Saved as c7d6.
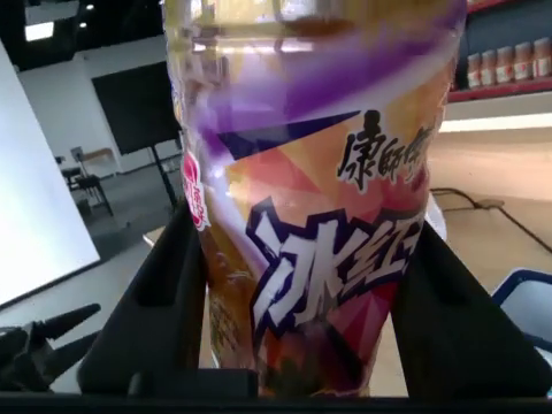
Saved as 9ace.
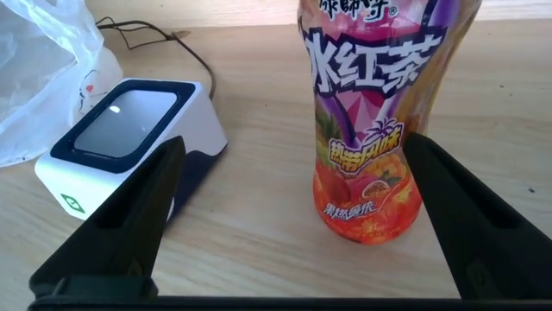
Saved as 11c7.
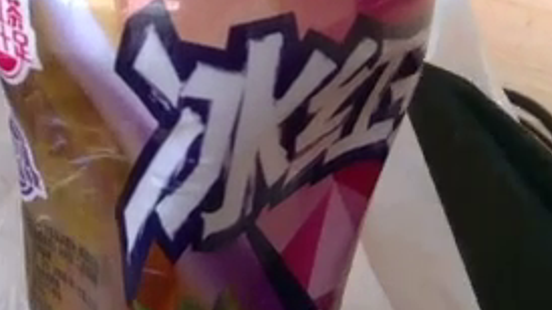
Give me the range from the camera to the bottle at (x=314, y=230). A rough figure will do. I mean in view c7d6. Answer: 3 inches
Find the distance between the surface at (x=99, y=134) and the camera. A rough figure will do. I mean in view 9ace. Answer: 8 inches
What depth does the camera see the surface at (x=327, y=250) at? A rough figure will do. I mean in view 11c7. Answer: 4 inches
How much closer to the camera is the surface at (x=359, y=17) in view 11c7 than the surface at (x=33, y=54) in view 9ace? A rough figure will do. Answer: 14 inches
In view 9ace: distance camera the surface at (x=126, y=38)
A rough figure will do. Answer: 21 inches
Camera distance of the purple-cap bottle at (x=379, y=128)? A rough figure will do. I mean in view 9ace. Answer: 4 inches
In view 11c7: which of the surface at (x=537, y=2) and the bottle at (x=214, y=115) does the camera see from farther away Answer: the surface at (x=537, y=2)
